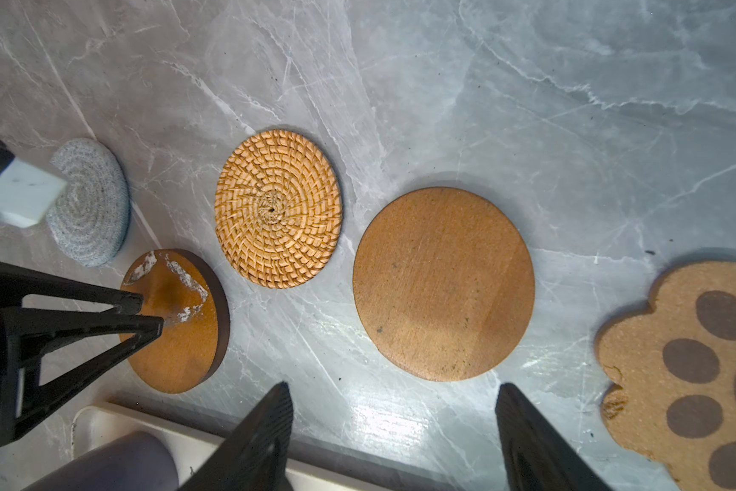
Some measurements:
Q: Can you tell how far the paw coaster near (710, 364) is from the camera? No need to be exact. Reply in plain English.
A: 6 inches from the camera.
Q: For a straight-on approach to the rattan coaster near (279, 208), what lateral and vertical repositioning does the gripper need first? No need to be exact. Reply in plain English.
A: You'd go 3 inches to the left and 1 inch up.
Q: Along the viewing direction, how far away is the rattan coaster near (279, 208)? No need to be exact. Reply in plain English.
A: It's about 8 inches away.
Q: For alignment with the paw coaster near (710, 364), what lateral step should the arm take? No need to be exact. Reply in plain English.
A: Looks like 6 inches to the right.
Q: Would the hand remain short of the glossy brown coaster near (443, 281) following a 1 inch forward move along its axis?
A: Yes.
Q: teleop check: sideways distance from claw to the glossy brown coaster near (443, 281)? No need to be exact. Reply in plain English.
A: Should be 1 inch to the right.
